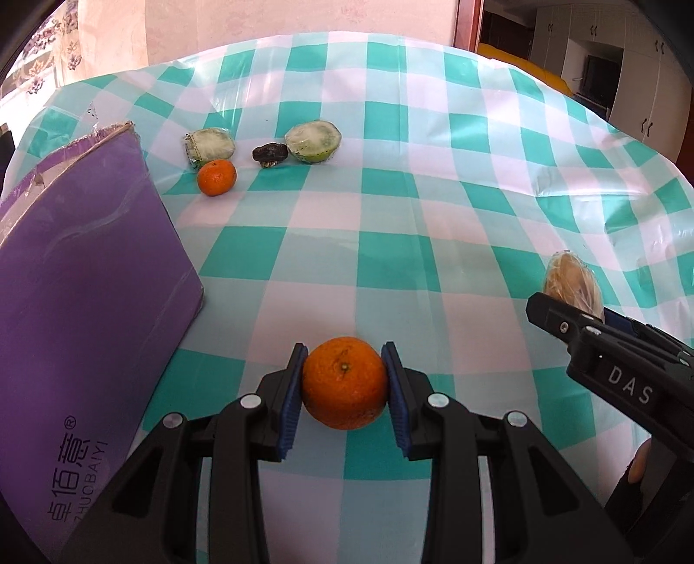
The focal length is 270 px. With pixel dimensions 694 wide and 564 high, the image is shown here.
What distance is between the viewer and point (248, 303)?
0.159m

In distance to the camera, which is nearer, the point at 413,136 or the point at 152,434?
the point at 152,434

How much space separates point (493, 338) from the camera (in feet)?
0.484

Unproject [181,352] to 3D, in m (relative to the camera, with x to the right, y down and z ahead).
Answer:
(-0.098, 0.040, 0.134)

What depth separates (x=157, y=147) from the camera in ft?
0.759

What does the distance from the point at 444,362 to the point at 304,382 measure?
0.271ft

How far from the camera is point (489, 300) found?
0.546ft

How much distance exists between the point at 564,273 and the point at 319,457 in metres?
0.163

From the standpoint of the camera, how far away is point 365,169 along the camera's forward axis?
274 millimetres

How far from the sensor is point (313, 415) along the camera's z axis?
3.81 inches

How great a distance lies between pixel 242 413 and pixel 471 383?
0.387ft

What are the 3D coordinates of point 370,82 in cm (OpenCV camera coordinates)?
(3.1, -26.7, 27.8)

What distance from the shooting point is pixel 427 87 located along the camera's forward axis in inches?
10.89

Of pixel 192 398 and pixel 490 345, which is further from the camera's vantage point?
pixel 490 345

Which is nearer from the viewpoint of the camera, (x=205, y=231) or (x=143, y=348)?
(x=143, y=348)

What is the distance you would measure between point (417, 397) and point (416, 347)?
0.066 metres

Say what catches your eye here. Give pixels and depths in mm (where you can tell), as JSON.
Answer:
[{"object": "checked tablecloth", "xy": [391, 195], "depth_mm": 241}, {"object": "large mandarin", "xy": [345, 383], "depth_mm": 90}, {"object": "small mandarin", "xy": [217, 177], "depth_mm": 221}, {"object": "purple box", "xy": [87, 269]}]

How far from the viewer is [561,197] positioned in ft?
0.830
